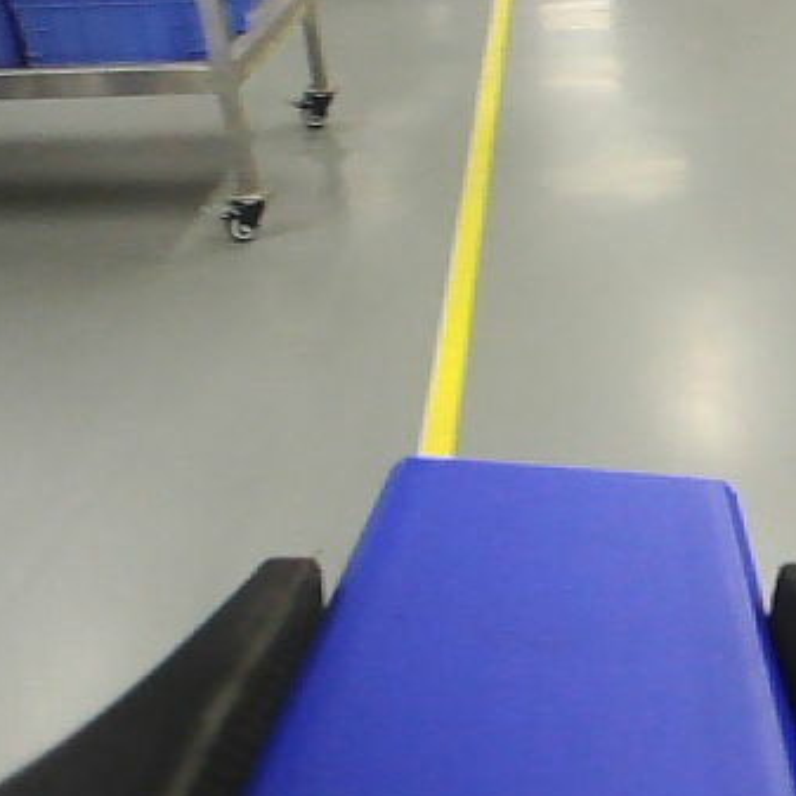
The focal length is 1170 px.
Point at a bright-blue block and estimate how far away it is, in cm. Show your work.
Location: (534, 754)
Edge pixels: (288, 706), (784, 713)
Size in pixels = sqrt((784 - 288)^2 + (713 - 706)^2) = 496 px
Actual size: about 4.1 cm
Distance from the camera = focal length * actual size / size in pixels = 1170 * 4.1 / 496 = 9.7 cm
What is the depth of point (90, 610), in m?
1.596
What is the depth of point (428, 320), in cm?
224.8
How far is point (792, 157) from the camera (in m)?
2.865
